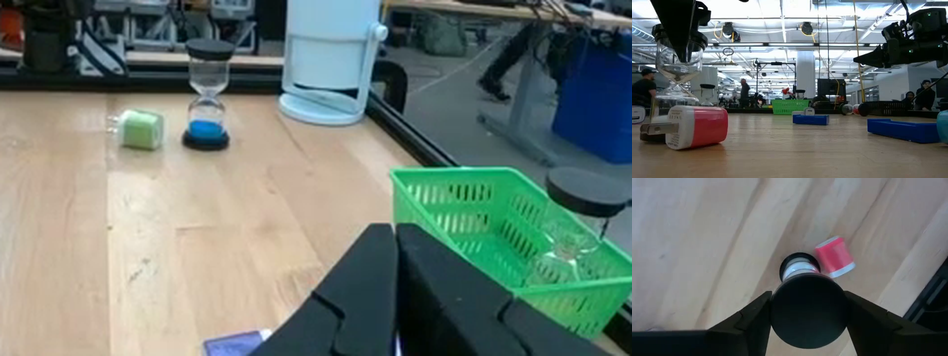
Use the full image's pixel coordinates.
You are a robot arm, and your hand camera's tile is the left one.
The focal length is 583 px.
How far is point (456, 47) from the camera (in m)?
4.26
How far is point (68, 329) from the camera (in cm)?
31.9
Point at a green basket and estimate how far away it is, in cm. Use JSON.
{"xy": [521, 232], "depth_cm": 44.0}
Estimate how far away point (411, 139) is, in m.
0.62
